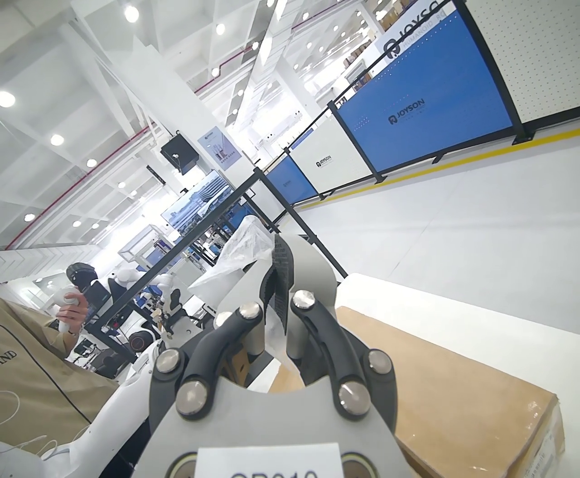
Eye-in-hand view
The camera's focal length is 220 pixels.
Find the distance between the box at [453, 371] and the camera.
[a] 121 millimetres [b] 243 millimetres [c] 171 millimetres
b
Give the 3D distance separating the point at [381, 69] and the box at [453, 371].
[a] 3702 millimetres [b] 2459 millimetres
b
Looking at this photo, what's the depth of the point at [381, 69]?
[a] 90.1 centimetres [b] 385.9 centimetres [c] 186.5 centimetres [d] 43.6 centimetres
c
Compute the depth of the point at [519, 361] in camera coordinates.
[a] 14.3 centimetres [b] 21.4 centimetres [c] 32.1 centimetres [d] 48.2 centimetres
c
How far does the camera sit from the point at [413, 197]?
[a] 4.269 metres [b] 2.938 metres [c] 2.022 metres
c
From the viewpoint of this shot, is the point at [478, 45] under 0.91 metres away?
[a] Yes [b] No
b
